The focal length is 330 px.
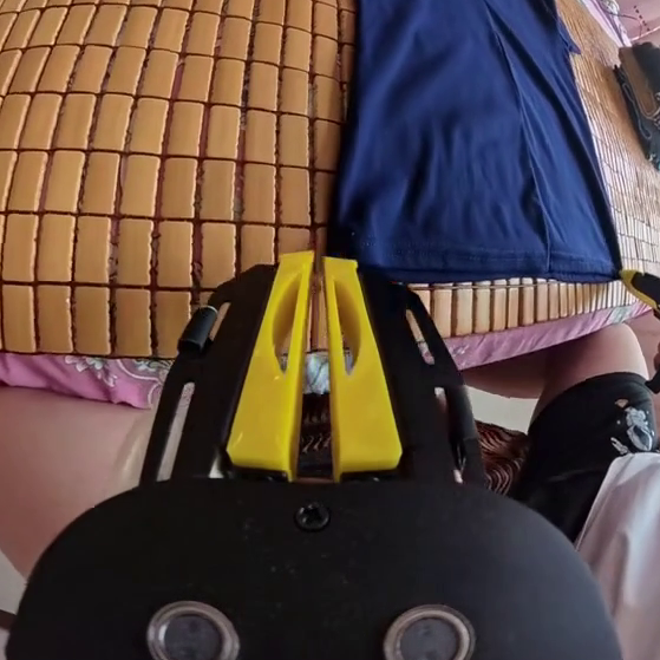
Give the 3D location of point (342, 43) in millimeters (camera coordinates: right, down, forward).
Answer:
(11, -224, 197)

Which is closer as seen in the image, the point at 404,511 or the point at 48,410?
the point at 404,511

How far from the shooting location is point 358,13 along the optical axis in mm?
198

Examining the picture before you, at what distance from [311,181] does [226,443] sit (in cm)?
17.8

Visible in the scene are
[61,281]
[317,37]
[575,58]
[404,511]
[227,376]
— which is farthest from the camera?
[575,58]

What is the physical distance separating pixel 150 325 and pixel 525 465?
0.422m

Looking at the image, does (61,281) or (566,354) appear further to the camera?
(566,354)

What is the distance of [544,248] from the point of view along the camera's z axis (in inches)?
11.24

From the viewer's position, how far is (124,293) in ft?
0.542

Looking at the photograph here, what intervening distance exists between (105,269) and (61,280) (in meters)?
0.027

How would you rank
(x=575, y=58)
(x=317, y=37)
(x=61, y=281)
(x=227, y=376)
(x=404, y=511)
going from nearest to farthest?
(x=404, y=511), (x=227, y=376), (x=61, y=281), (x=317, y=37), (x=575, y=58)

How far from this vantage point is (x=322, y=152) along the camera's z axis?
20.0cm

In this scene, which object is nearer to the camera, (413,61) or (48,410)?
(48,410)

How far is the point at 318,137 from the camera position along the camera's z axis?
0.197 meters

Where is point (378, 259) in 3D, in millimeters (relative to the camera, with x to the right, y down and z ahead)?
(32, -46, 215)

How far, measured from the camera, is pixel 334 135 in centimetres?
20.2

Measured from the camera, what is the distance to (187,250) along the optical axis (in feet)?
0.575

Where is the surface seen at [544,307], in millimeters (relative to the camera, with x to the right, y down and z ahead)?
(226, -14, 310)

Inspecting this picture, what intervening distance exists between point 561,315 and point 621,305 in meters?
0.237

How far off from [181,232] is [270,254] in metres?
0.055

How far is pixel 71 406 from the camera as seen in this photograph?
0.594ft

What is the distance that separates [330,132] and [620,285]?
523 millimetres

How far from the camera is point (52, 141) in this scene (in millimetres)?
133
